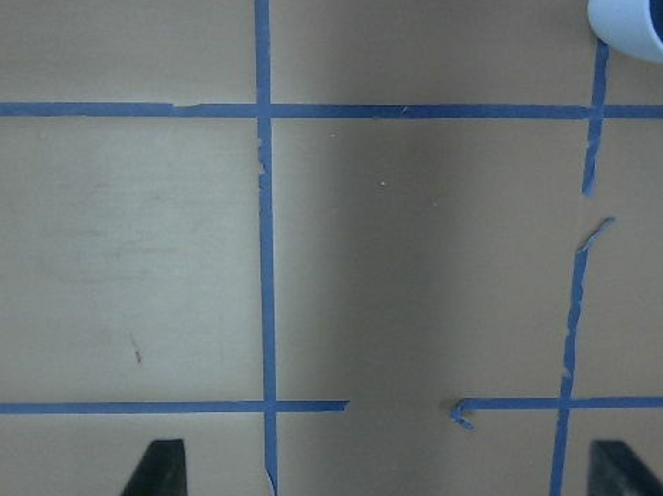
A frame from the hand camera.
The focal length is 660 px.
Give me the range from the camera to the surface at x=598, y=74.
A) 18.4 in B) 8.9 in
A
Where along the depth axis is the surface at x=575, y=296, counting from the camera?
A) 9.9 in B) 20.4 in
B
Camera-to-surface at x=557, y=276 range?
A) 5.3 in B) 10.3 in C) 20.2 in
C
